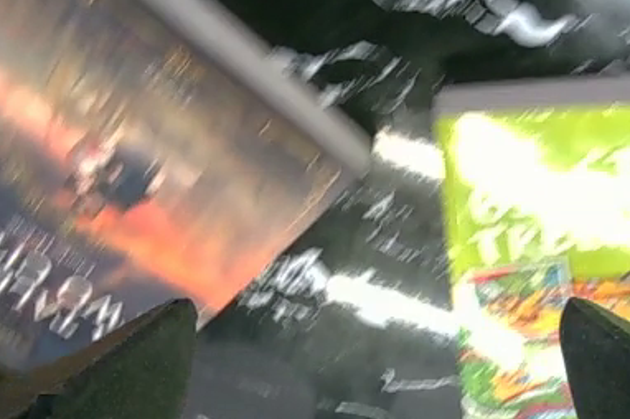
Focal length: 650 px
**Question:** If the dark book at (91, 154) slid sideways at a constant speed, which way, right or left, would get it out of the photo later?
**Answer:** Right.

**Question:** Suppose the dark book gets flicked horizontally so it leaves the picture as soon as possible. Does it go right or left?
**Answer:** Left.

